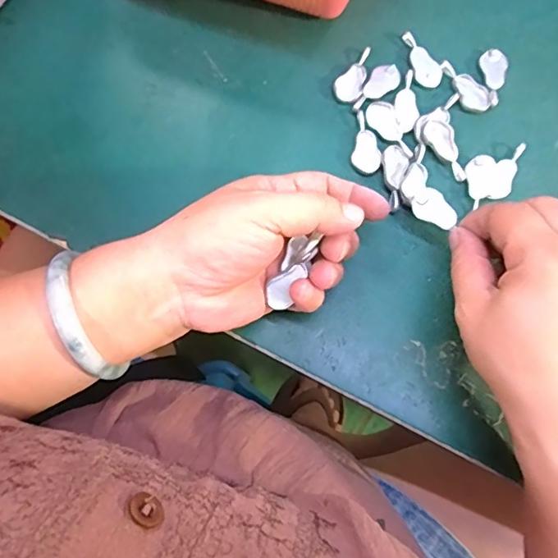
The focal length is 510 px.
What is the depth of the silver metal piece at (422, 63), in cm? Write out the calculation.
Edge pixels: (401, 38), (440, 82)
Physical span ≈ 3.9 cm
Apparent span = √((440 − 401)² + (82 − 38)²) = 59 px
Depth = focal length × physical span / apparent span = 510 × 3.9 / 59 = 33.7 cm
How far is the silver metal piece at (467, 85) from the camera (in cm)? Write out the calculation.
Edge pixels: (440, 67), (491, 104)
Physical span ≈ 4.1 cm
Apparent span = √((491 − 440)² + (104 − 67)²) = 63 px
Depth = focal length × physical span / apparent span = 510 × 4.1 / 63 = 33.2 cm
